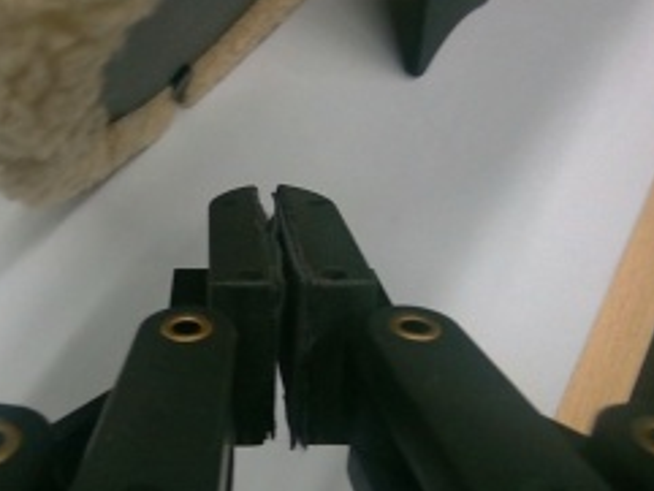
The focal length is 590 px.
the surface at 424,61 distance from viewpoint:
20cm
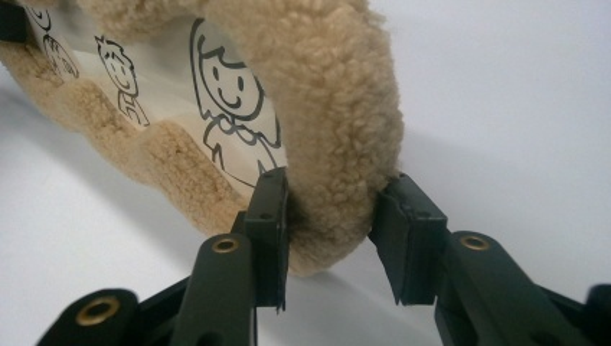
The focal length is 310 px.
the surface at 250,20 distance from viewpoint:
7cm
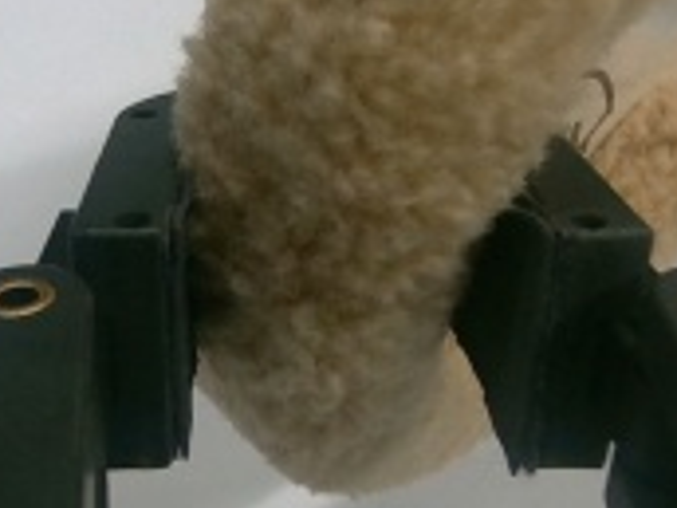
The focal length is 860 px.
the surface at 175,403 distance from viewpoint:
9cm
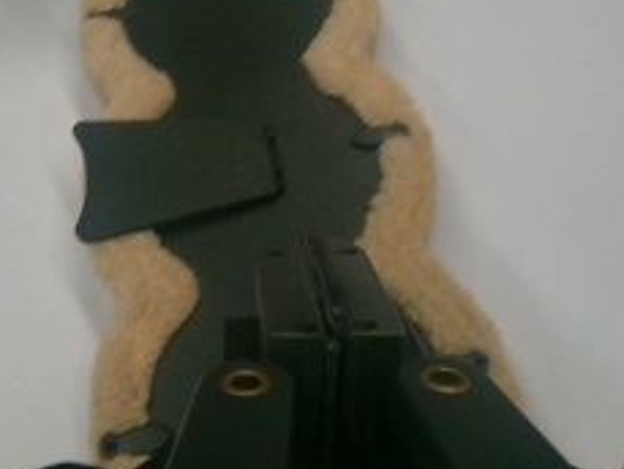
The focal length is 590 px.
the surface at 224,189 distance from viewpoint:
21cm
